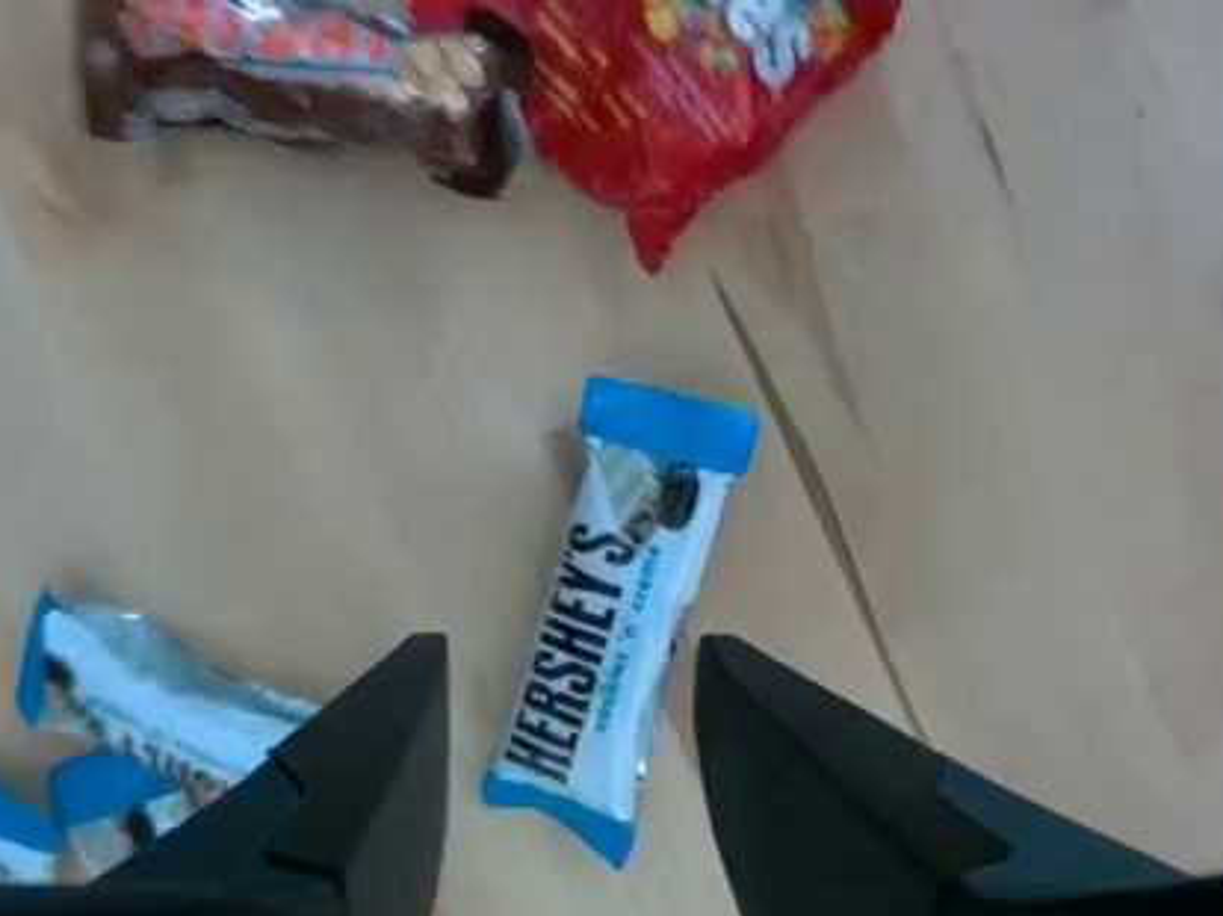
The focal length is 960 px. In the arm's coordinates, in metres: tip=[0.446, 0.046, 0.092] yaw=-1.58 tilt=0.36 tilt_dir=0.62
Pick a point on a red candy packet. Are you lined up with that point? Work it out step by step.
Red candy packet: pixel (677, 84)
Going straight down, the gripper lands at: (651, 597)
Error right in the image ~ 0.005 m
Error up in the image ~ 0.094 m
Image right, in the arm's axes = (cos(yaw), sin(yaw)) = (cos(-1.58), sin(-1.58)) = (-0.009, -1.000)
Image up, in the arm's axes = (-sin(yaw), cos(yaw)) = (1.000, -0.009)
Move = error right * image right + error up * image up = 0.005 * (-0.009, -1.000) + 0.094 * (1.000, -0.009) = (0.094, -0.006) m
New position = tip + move = (0.446, 0.046) + (0.094, -0.006) = (0.540, 0.040) m
Distance to move = sqrt(0.094**2 + (-0.006)**2) = 0.094 m
Lined up (within 0.02 m)? 0.094 >= 0.02, so no
